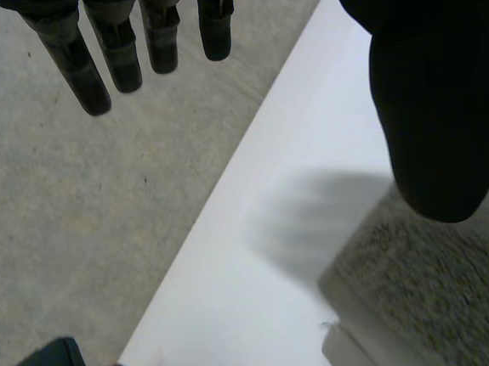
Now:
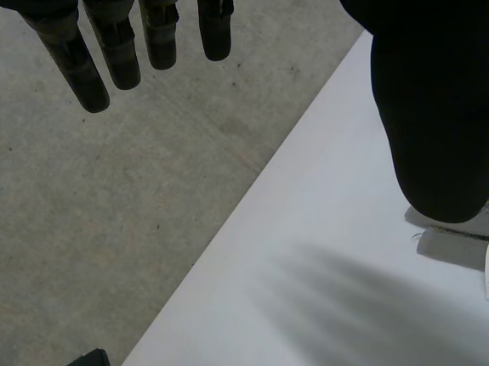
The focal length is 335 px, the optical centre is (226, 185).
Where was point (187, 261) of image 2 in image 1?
[187, 218]
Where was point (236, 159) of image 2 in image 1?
[231, 86]
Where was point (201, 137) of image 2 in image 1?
[183, 63]
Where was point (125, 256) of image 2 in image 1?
[110, 220]
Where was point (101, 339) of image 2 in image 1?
[97, 320]
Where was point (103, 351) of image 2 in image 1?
[70, 339]
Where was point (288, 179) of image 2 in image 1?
[300, 93]
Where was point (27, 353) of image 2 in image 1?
[10, 346]
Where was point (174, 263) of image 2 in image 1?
[172, 222]
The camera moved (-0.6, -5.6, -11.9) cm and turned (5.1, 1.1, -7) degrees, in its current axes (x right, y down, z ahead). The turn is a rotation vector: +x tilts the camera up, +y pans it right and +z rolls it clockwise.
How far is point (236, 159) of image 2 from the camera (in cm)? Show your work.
In image 1: (231, 86)
Lens distortion: small
Corrected for the turn = (231, 86) rotated by (-5.1, -1.1, 7) degrees = (235, 119)
Disparity in y = 119 − 159 = -40 px
Pixels from centre = 119 − 185 = -66 px
Depth = (focal length × move down − pixels from centre × move ahead) / disparity = (335 × (-5.6) − (-66) × (-11.9)) / (-40) = (-1876 − 785.4) / (-40) = -2661.4 / (-40) = 66.5 cm
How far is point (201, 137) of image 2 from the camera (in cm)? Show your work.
In image 1: (183, 63)
Lens distortion: small
Corrected for the turn = (183, 63) rotated by (-5.1, -1.1, 7) degrees = (191, 91)
Disparity in y = 91 − 137 = -46 px
Pixels from centre = 91 − 185 = -94 px
Depth = (focal length × move down − pixels from centre × move ahead) / disparity = (335 × (-5.6) − (-94) × (-11.9)) / (-46) = (-1876 − 1118.6) / (-46) = -2994.6 / (-46) = 65.1 cm
